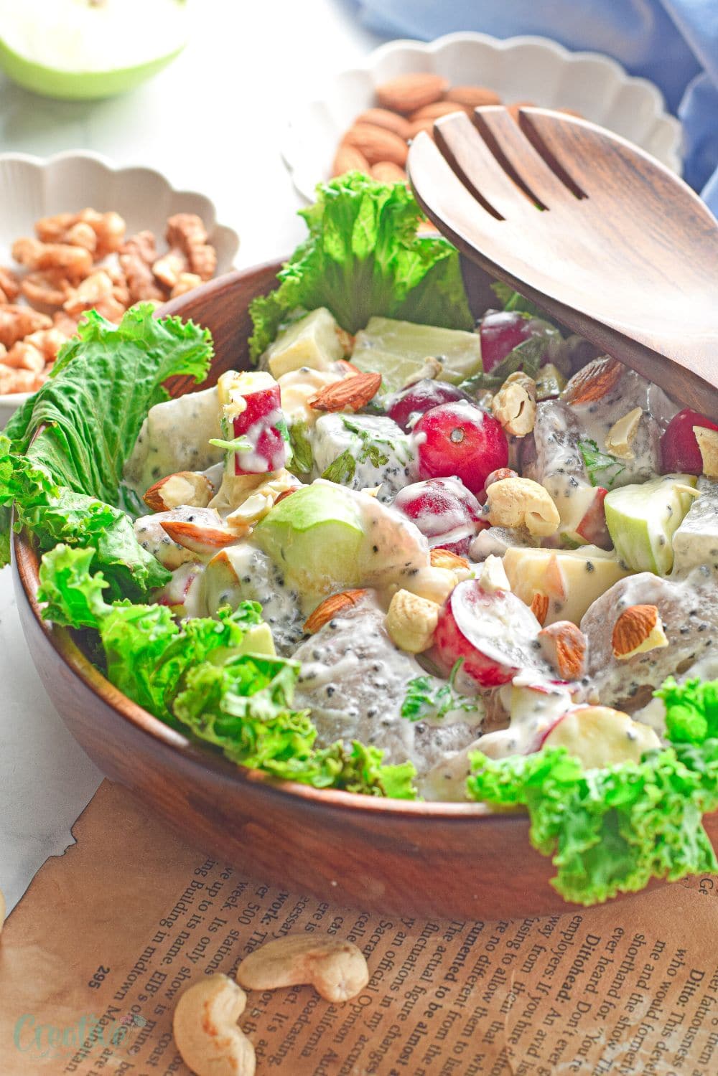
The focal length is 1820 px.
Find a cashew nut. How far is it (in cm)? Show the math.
Location: (307, 966)
Endpoints: (240, 964), (368, 970)
Apparent size = √((368 - 240)² + (970 - 964)²) = 128 px
Actual size ≈ 2.5 cm
Depth = focal length × actual size / apparent size = 1820 × 2.5 / 128 = 35.5 cm
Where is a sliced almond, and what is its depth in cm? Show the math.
Location: (197, 536)
Endpoints: (161, 527), (236, 540)
Apparent size = √((236 - 161)² + (540 - 527)²) = 76 px
Actual size ≈ 1.6 cm
Depth = focal length × actual size / apparent size = 1820 × 1.6 / 76 = 38.3 cm
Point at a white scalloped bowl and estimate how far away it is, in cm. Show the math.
Location: (491, 71)
Endpoints: (297, 110), (655, 87)
Apparent size = √((655 - 297)² + (110 - 87)²) = 359 px
Actual size ≈ 12.3 cm
Depth = focal length × actual size / apparent size = 1820 × 12.3 / 359 = 62.4 cm
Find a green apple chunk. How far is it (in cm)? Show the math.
Location: (339, 541)
Endpoints: (255, 529), (427, 557)
Apparent size = √((427 - 255)² + (557 - 529)²) = 174 px
Actual size ≈ 3.6 cm
Depth = focal length × actual size / apparent size = 1820 × 3.6 / 174 = 37.7 cm
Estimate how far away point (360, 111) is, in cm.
61.5
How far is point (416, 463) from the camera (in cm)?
41.1
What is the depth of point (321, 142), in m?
0.59
